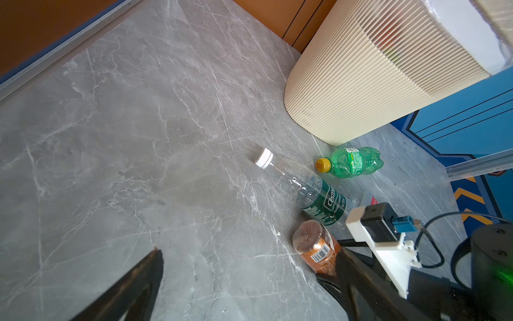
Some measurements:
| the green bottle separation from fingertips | 14.3 inches. |
